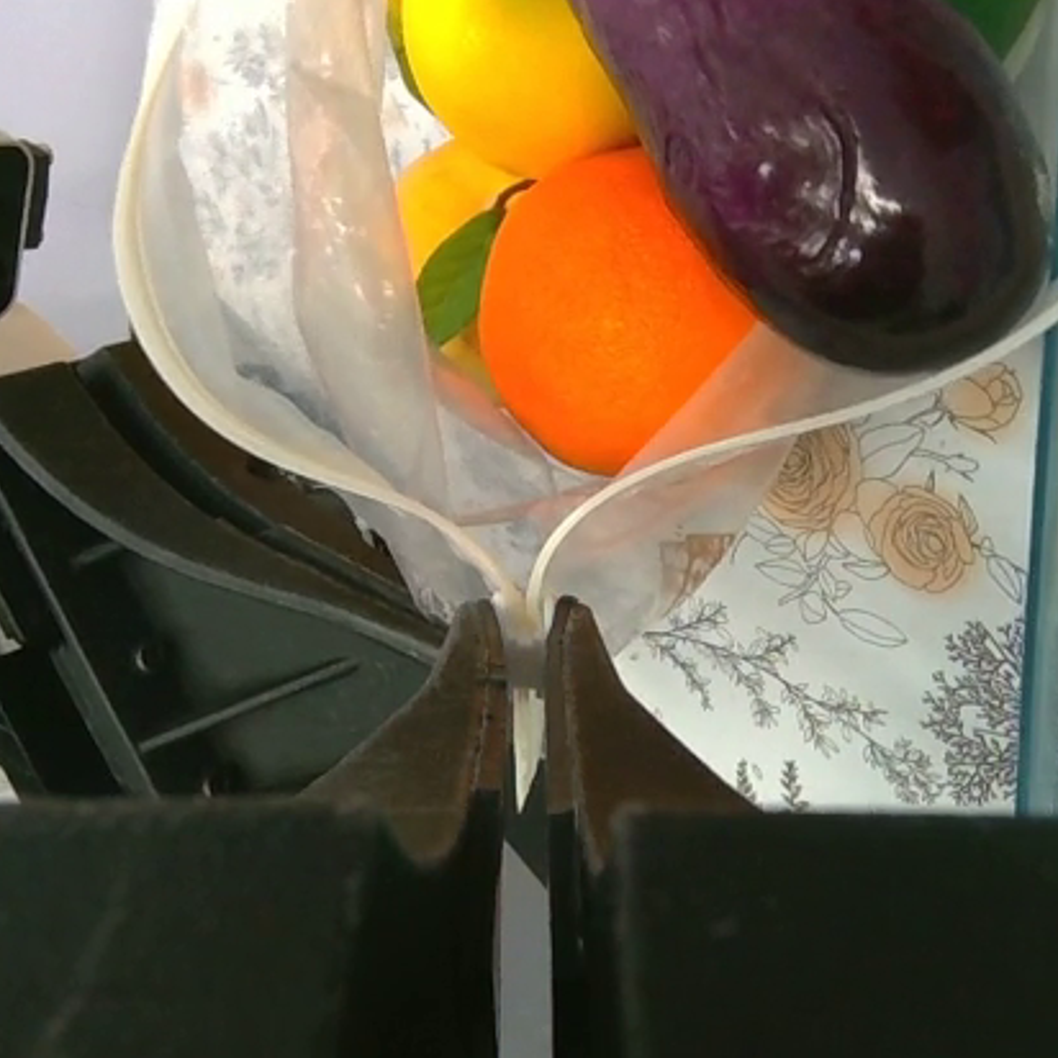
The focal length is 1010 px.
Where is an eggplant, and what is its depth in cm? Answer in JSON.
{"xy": [835, 137], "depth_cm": 13.2}
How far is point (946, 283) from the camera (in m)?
0.13
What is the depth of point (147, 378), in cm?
20.8
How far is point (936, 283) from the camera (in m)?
0.13
